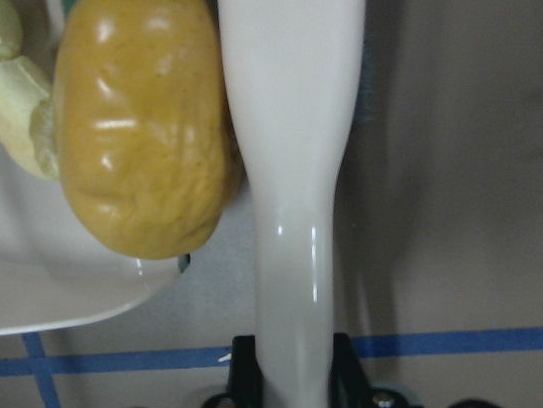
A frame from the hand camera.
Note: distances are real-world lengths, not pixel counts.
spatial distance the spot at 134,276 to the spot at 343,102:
127 mm
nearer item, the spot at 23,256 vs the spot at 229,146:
The spot at 229,146
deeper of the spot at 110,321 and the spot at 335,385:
The spot at 110,321
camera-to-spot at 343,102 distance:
125 mm
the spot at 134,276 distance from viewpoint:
205 mm
